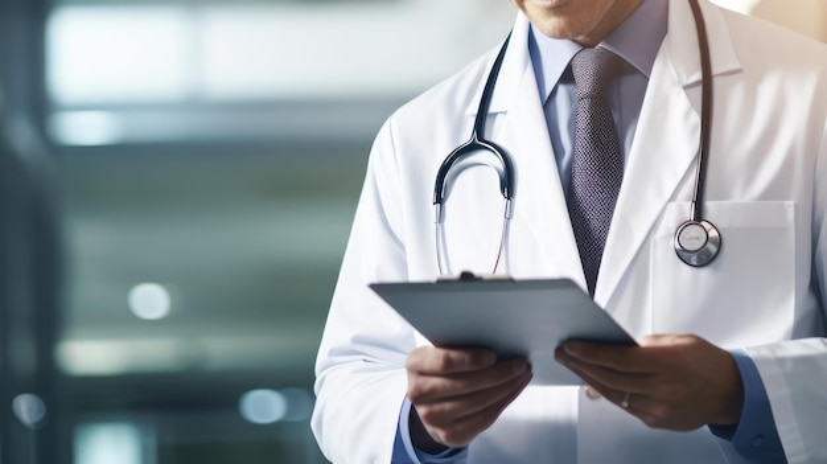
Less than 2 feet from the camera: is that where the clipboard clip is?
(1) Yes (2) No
2

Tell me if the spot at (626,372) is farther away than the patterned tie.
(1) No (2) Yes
1

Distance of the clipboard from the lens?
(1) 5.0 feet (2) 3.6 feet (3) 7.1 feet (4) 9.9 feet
1

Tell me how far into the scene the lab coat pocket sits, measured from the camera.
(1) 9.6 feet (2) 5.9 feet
2

